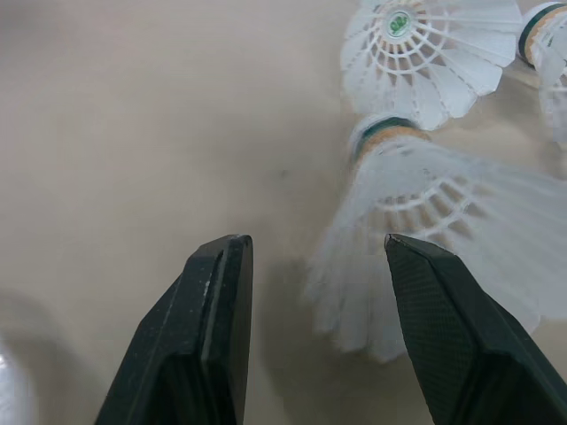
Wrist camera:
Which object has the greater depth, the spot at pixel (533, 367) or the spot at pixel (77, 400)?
The spot at pixel (77, 400)
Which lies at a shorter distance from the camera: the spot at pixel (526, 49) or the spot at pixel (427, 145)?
The spot at pixel (427, 145)
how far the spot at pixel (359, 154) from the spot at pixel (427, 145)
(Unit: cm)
2.5 cm
